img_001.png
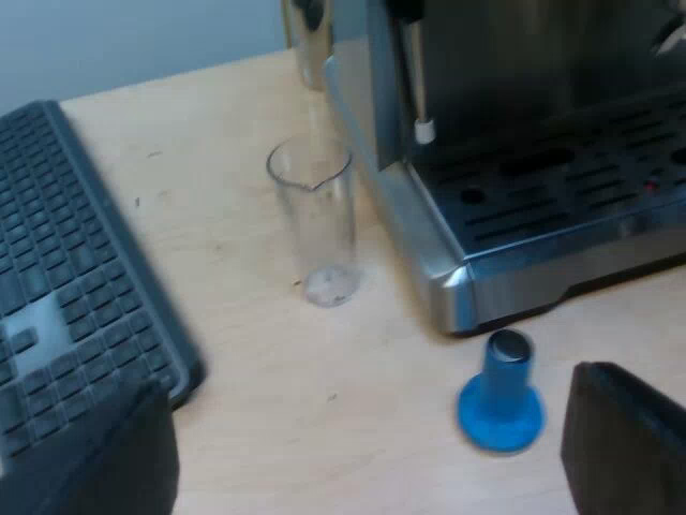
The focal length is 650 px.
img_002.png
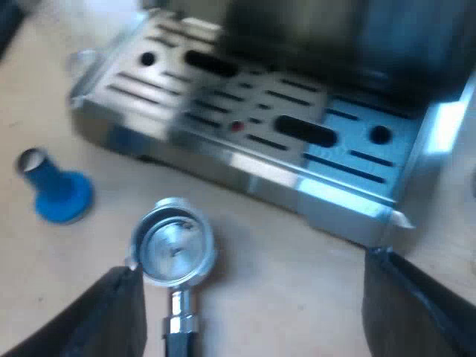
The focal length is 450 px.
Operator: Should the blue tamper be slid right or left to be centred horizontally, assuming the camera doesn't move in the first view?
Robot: left
